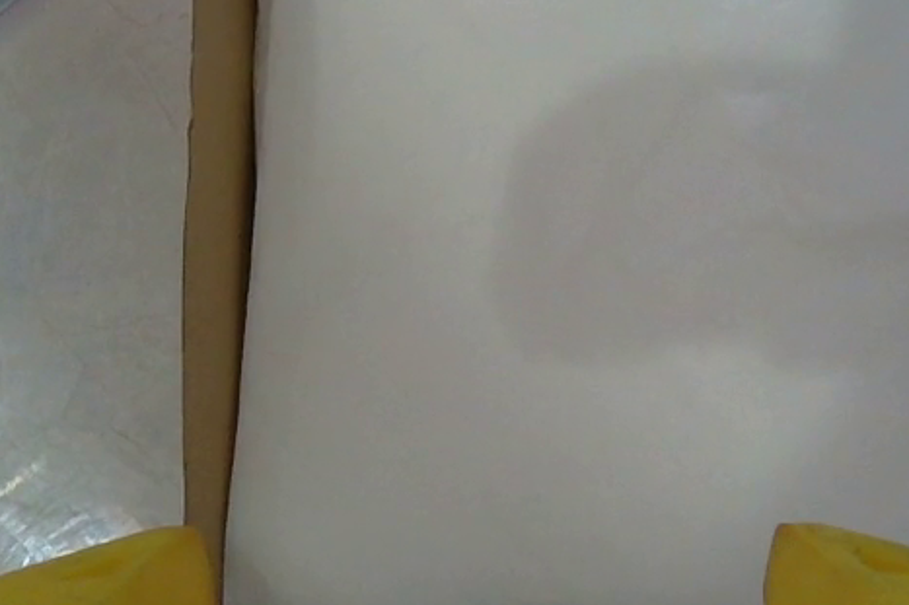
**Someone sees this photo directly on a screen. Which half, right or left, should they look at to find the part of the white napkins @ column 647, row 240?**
right

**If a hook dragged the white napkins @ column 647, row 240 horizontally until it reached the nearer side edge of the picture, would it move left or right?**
right

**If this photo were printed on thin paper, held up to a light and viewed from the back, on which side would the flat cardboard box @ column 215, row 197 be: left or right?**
right

